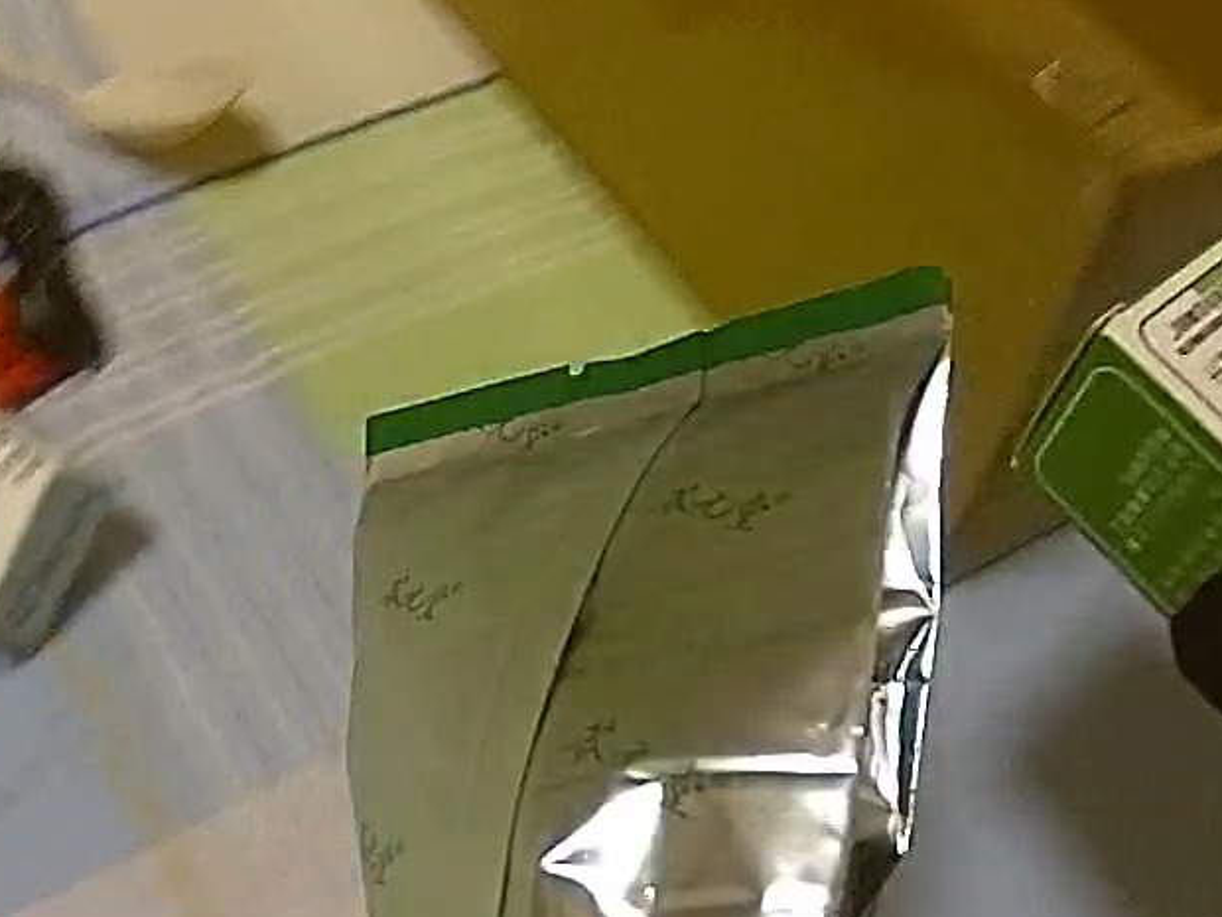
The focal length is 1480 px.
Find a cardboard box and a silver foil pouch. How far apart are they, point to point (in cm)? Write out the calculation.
Cardboard box: at (783, 32), depth ≈ 27.6 cm
Silver foil pouch: at (639, 594), depth ≈ 13.1 cm
Offset in the image plane ≈ 12.6 cm
Depth offset = 27.6 - 13.1 = 14.5 cm
Distance = sqrt(offset in the image plane^2 + depth offset^2) = sqrt(12.6^2 + 14.5^2) = 19.2 cm
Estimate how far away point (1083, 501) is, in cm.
18.1
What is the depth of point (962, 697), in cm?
31.8
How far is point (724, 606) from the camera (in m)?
0.128
